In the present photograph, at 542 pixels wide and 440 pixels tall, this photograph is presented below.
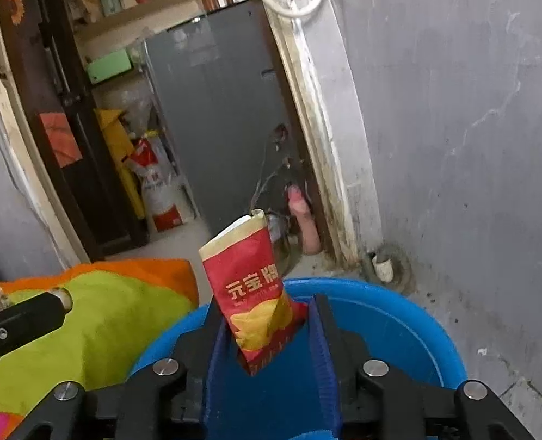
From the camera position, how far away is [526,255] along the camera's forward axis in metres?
0.42

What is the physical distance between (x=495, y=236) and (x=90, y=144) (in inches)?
60.88

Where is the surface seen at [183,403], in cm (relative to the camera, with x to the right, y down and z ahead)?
(-2.0, 4.3, 6.8)

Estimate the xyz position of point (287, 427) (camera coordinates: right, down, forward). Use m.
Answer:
(0.024, 0.285, 0.396)

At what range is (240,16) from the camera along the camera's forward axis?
3.215 ft

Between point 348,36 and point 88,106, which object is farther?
point 88,106

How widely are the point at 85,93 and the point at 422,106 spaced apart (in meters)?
1.42

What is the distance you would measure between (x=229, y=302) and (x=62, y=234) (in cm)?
79.4

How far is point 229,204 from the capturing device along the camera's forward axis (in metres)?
1.18

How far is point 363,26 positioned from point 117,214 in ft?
4.43

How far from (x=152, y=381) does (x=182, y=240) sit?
1.48 m

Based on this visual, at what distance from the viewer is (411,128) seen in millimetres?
622

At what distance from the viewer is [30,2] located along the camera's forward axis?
1.02m

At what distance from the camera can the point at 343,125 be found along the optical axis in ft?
2.65

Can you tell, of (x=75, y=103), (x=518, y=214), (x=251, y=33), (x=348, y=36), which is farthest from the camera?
(x=75, y=103)

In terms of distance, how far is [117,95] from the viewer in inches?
61.91

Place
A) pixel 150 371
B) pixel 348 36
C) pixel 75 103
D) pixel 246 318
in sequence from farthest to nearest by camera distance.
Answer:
pixel 75 103
pixel 348 36
pixel 246 318
pixel 150 371

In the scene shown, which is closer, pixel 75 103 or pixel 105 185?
pixel 75 103

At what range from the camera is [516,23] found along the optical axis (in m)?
0.28

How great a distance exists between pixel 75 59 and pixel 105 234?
2.878 feet

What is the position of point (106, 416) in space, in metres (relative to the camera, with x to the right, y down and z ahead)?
(-0.038, 0.046, 0.061)

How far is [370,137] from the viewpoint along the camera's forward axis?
0.80 m

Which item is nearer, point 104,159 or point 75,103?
point 75,103
